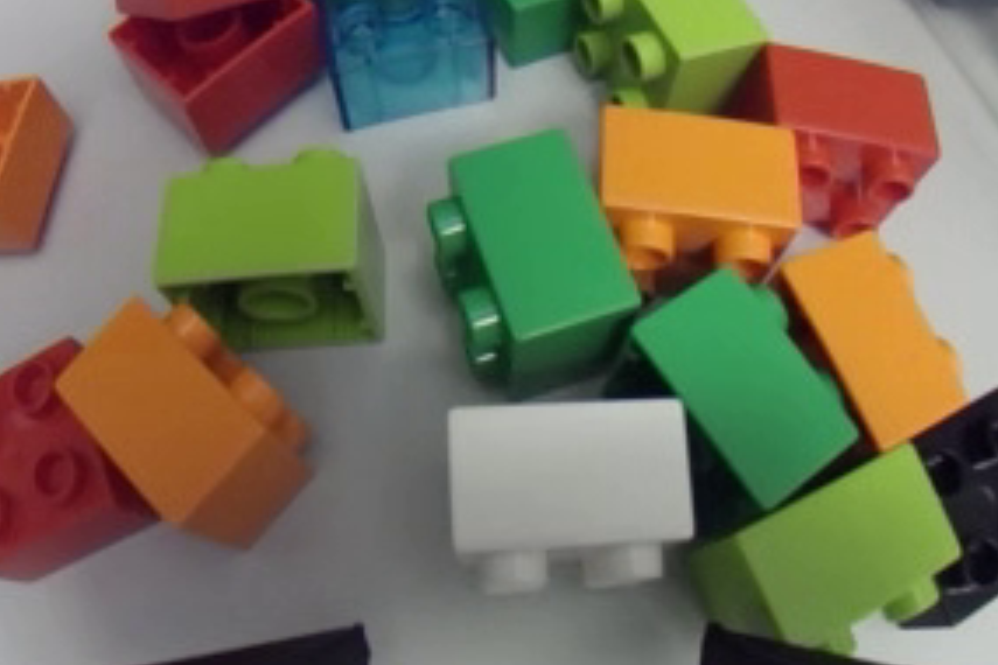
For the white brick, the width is 0.020 m.
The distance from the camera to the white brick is 0.103 m.
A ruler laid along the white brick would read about 0.031 m.
